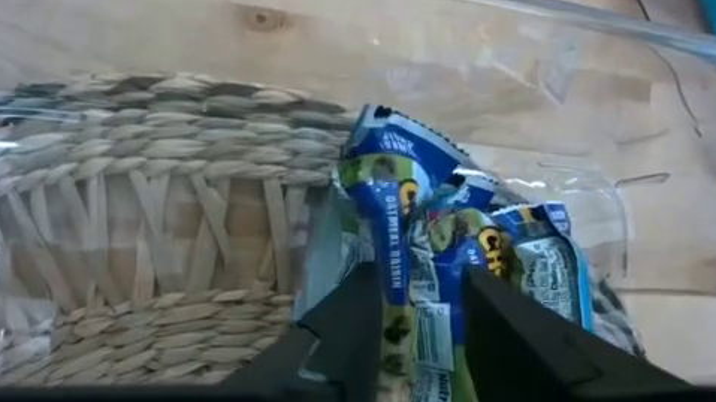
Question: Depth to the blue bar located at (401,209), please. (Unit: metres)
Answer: Approx. 0.119m

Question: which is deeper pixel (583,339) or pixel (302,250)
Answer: Pixel (302,250)

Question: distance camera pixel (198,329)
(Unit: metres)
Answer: Approx. 0.145m

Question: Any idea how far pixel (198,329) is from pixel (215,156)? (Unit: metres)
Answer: Approx. 0.052m

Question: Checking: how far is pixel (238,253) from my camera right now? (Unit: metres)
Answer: Approx. 0.148m

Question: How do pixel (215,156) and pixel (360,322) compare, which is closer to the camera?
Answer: Pixel (360,322)

